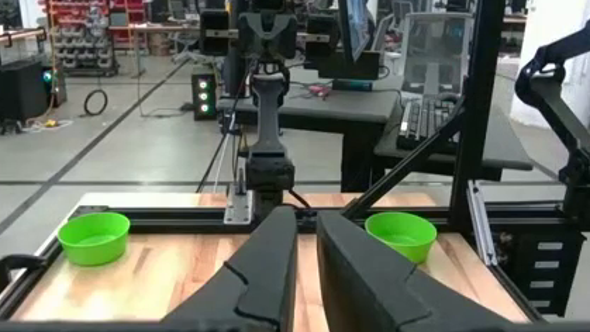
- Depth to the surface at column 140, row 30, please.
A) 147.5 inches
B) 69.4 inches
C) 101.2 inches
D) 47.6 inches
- A) 147.5 inches
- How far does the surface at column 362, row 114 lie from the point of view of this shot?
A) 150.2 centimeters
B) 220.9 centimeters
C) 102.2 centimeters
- C) 102.2 centimeters
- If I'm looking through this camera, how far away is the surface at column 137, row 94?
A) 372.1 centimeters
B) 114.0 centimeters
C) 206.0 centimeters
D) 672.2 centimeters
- A) 372.1 centimeters
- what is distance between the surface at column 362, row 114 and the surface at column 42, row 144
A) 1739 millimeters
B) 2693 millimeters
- B) 2693 millimeters
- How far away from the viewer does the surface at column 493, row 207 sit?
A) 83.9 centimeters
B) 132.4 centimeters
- A) 83.9 centimeters
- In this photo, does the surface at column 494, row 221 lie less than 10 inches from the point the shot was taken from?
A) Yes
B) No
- B) No
